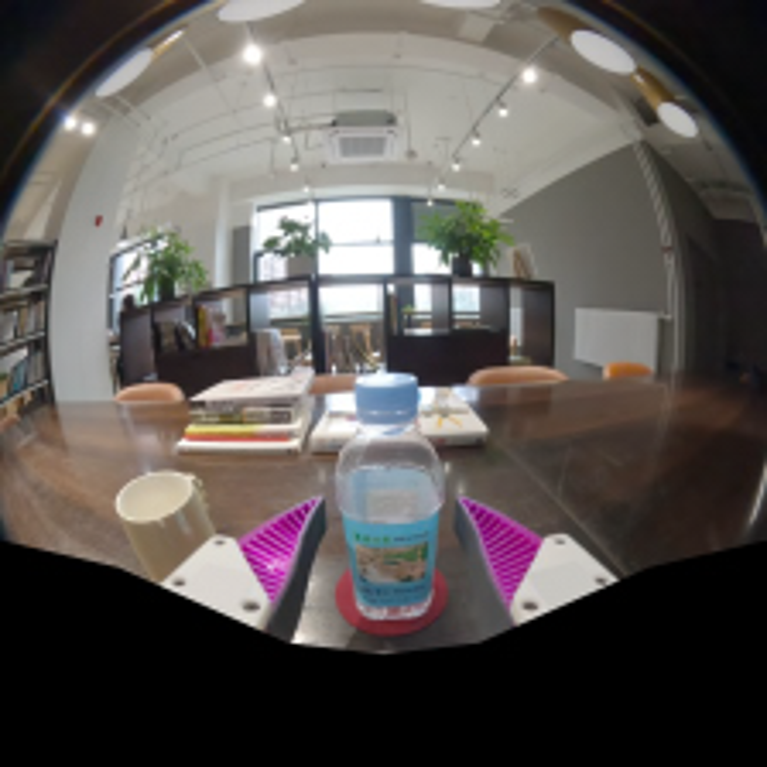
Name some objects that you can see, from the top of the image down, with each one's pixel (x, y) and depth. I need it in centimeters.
- ceiling air conditioner: [357, 135], 257.1 cm
- green potted plant: [467, 237], 167.0 cm
- green potted plant: [296, 241], 167.3 cm
- green potted plant: [169, 265], 145.9 cm
- orange chair: [614, 371], 99.6 cm
- orange chair: [494, 374], 91.6 cm
- orange chair: [327, 381], 90.6 cm
- orange chair: [138, 392], 84.1 cm
- book: [261, 392], 54.4 cm
- book: [289, 412], 49.7 cm
- book: [333, 429], 48.3 cm
- book: [248, 446], 45.1 cm
- clear plastic water bottle: [392, 481], 13.9 cm
- beige mug: [159, 484], 19.7 cm
- red round coaster: [344, 594], 19.2 cm

